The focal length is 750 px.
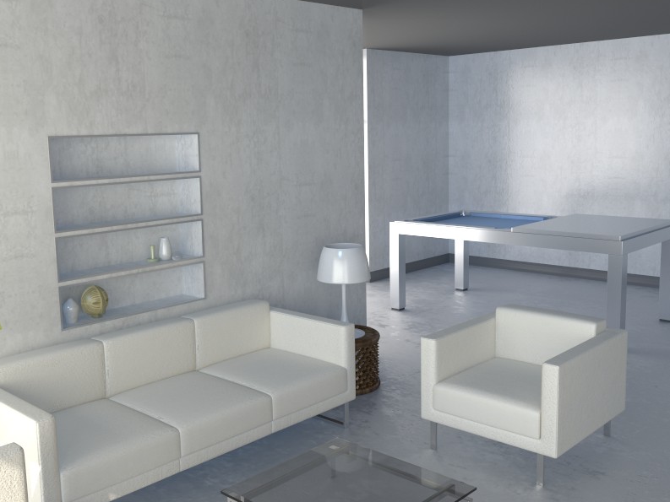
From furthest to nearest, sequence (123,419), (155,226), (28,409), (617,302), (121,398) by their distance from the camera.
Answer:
(617,302) → (155,226) → (121,398) → (123,419) → (28,409)

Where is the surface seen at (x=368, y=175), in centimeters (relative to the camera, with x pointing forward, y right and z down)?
(805, 36, -81)

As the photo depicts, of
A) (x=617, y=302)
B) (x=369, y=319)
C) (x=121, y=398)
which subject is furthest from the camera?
(x=369, y=319)

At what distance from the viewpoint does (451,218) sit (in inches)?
288

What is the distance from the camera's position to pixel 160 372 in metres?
3.96

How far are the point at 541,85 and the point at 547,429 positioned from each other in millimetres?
5584

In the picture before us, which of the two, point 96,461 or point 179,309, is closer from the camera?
point 96,461

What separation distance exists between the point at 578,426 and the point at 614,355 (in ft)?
1.56

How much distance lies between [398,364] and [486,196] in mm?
4042

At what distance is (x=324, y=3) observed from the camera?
4948 mm

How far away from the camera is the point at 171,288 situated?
4512 mm

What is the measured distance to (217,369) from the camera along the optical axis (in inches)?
162

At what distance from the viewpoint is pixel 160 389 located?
3.79 metres

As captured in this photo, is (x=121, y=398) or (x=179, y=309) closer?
(x=121, y=398)

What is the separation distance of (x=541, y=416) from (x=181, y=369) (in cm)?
187

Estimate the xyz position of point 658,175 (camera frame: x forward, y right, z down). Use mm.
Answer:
(7584, 3203, -748)

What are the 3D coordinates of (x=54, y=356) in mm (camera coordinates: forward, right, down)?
(3488, -1324, 499)

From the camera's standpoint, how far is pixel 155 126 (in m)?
4.06

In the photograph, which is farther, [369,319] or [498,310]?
[369,319]

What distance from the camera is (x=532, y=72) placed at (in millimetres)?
8296

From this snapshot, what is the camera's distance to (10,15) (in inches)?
134

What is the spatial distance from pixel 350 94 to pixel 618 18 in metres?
2.47

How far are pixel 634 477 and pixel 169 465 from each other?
2.17 metres
